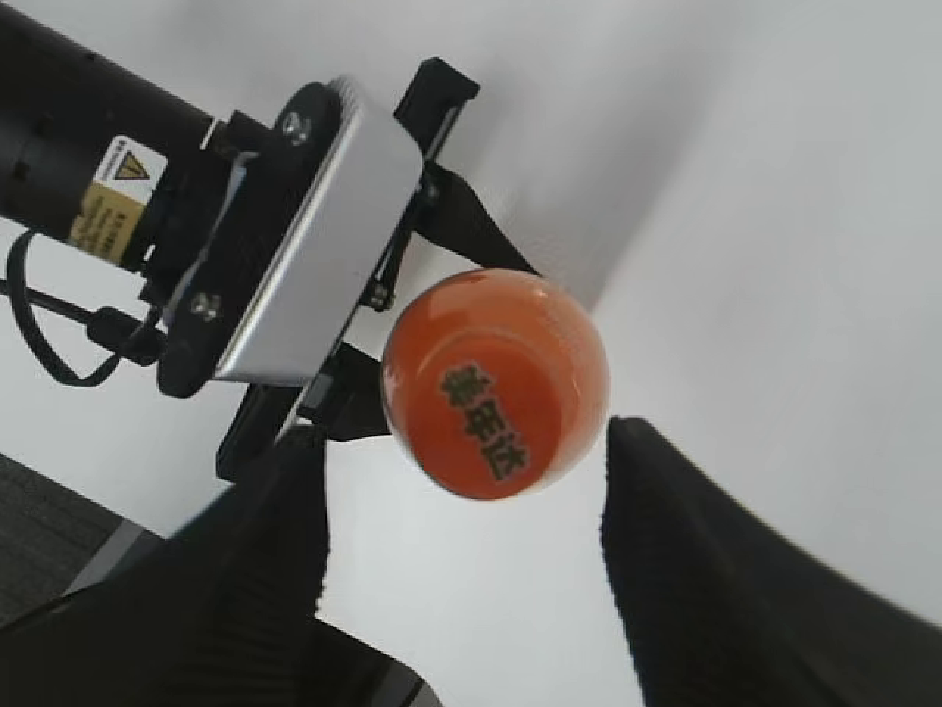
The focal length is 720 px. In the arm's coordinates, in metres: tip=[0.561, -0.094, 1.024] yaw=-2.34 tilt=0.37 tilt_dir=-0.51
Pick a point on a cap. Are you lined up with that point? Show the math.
Cap: pixel (496, 383)
Spot straight below the gripper: (468, 474)
Offset right in the picture ≈ 0.004 m
Offset up in the picture ≈ 0.015 m
Picture right, in the arm's axes = (cos(yaw), sin(yaw)) = (cos(-2.34), sin(-2.34)) = (-0.696, -0.718)
Picture up, in the arm's axes = (-sin(yaw), cos(yaw)) = (0.718, -0.696)
Move = offset right * picture right + offset up * picture up = 0.004 * (-0.696, -0.718) + 0.015 * (0.718, -0.696) = (0.008, -0.013) m
Target = tip + move = (0.561, -0.094) + (0.008, -0.013) = (0.569, -0.107) m
Length of the move = sqrt(0.008^2 + (-0.013)^2) = 0.015 m
Lined up (within 0.02 m)? 0.015 < 0.02, so yes
